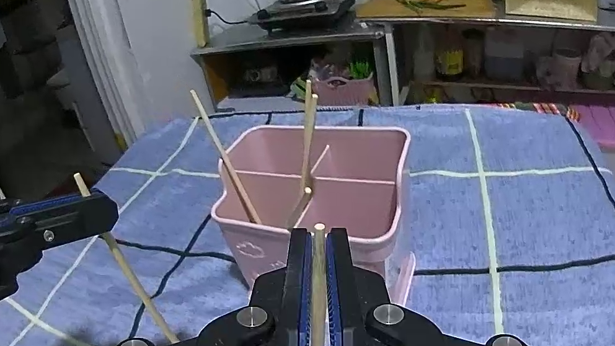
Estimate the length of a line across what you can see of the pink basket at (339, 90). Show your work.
Physical size ≈ 21.4 cm
Edges: (314, 92), (375, 90)
Size in pixels = √((375 − 314)² + (92 − 90)²) = 61 px
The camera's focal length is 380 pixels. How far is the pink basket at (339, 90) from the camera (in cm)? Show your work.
Distance from the camera = focal length × physical size / size in pixels = 380 × 21.4 / 61 = 133.3 cm
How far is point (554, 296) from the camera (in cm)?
26.7
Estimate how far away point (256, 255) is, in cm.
30.0
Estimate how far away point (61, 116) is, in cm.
293.0
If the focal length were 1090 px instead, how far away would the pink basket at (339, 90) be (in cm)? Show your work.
Distance from the camera = focal length × physical size / size in pixels = 1090 × 21.4 / 61 = 382.4 cm
